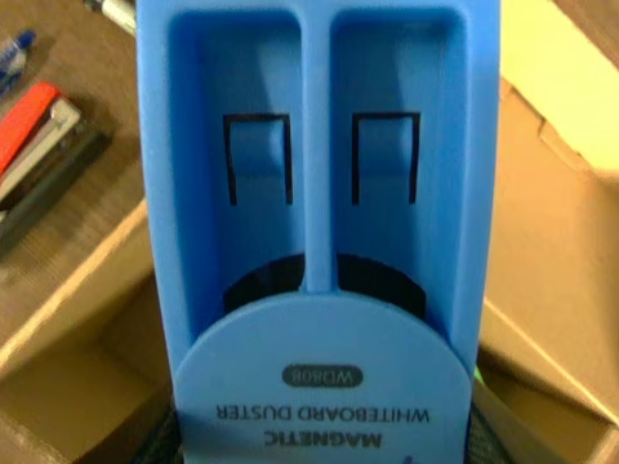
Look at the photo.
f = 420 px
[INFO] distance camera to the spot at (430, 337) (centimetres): 7
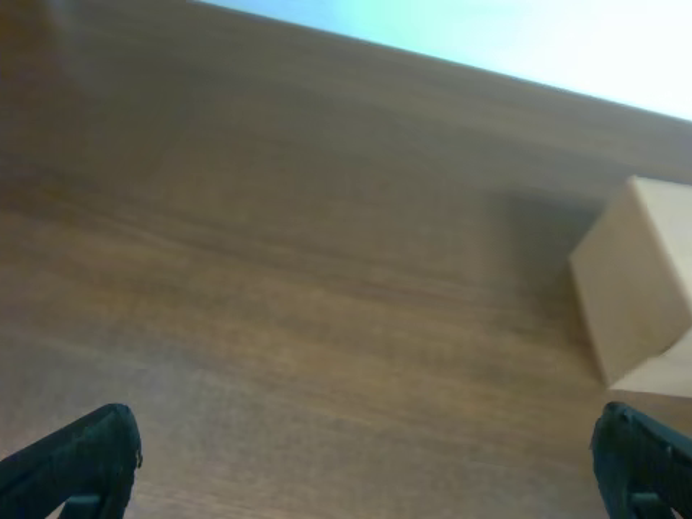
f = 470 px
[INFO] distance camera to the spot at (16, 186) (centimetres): 41
